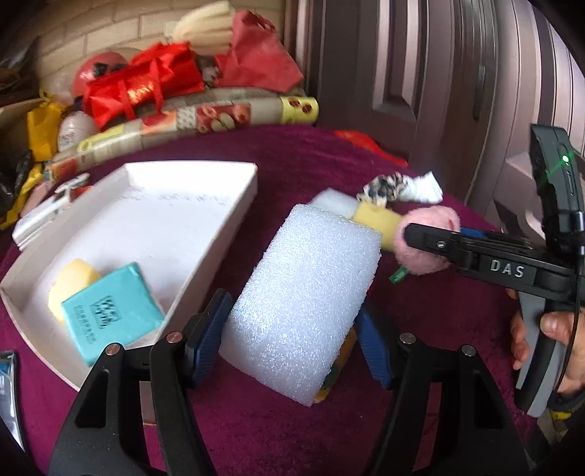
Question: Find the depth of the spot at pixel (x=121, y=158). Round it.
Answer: 44 cm

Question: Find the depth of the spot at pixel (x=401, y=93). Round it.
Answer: 59 cm

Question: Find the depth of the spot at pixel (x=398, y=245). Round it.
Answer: 17 cm

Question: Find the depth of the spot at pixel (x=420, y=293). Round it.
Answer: 18 cm

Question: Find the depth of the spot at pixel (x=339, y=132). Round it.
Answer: 84 cm

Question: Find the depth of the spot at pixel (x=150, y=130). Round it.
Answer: 47 cm

